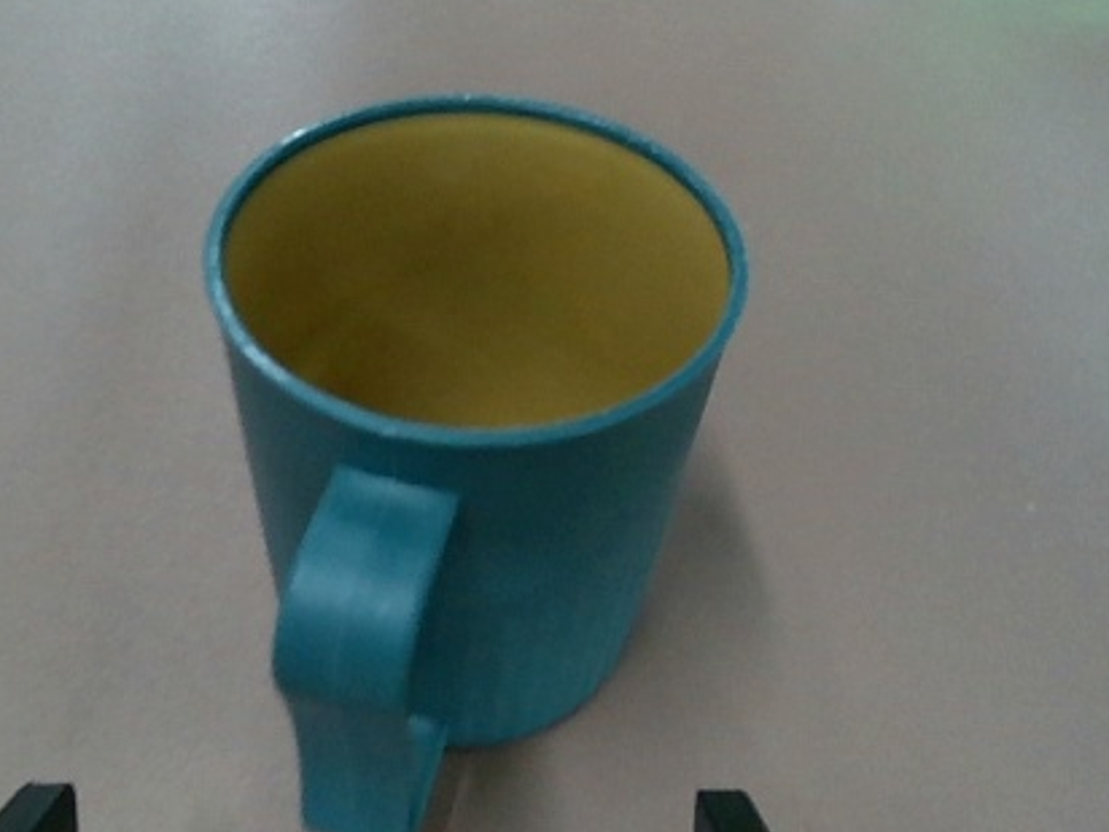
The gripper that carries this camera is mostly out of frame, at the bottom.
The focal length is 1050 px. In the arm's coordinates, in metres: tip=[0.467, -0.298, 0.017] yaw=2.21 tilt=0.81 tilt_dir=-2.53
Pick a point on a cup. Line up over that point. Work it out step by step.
Cup: at (480, 294)
Spot straight below the gripper: (389, 807)
Gap right in the image ≈ 0.015 m
Gap up in the image ≈ 0.089 m
Image right, in the arm's axes = (cos(yaw), sin(yaw)) = (cos(2.21), sin(2.21)) = (-0.597, 0.803)
Image up, in the arm's axes = (-sin(yaw), cos(yaw)) = (-0.803, -0.597)
Move = gap right × image right + gap up × image up = 0.015 × (-0.597, 0.803) + 0.089 × (-0.803, -0.597) = (-0.080, -0.041) m
New position = tip + move = (0.467, -0.298) + (-0.080, -0.041) = (0.387, -0.339) m
Length of the move = √((-0.080)² + (-0.041)²) = 0.090 m
Lined up to begin with (within 0.02 m)? 0.090 ≥ 0.02, so no
